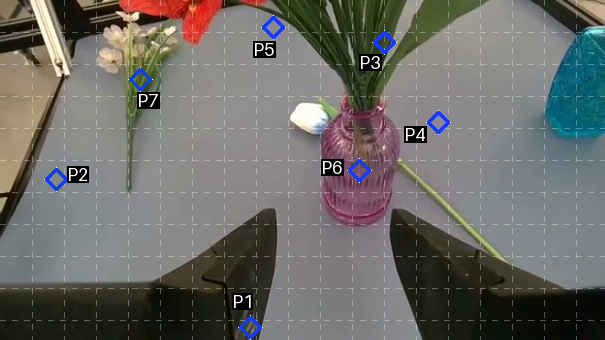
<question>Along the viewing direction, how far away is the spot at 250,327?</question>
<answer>0.076 m</answer>
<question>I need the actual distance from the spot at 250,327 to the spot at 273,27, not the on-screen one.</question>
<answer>0.484 m</answer>
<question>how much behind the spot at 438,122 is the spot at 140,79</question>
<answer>0.071 m</answer>
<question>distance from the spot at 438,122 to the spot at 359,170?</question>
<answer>0.172 m</answer>
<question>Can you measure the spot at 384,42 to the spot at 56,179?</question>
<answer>0.385 m</answer>
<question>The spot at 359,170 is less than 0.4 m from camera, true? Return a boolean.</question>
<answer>true</answer>
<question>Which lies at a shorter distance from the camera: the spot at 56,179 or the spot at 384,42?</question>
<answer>the spot at 384,42</answer>
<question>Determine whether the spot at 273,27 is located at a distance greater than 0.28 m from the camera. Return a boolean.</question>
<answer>true</answer>
